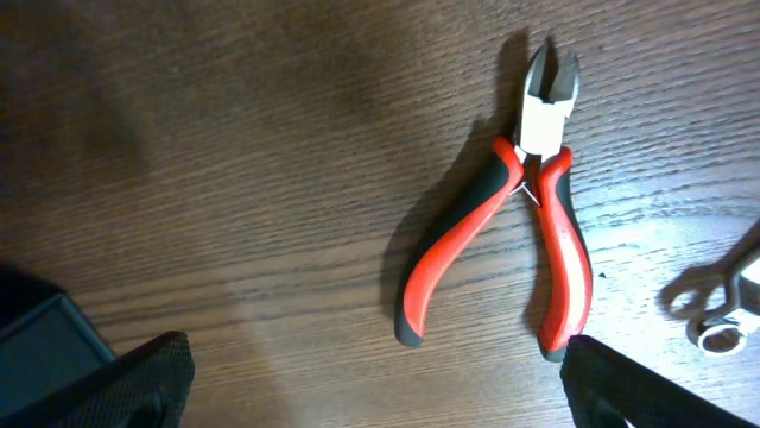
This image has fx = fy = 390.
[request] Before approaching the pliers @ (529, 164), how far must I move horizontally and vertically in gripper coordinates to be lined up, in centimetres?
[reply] The sideways and vertical offset from the gripper's axis to the pliers @ (529, 164) is 4.9 centimetres right and 3.4 centimetres up.
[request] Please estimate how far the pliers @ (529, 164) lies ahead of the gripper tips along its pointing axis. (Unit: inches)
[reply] The remaining forward travel before the fingers are even with the pliers @ (529, 164) is 1.9 inches.
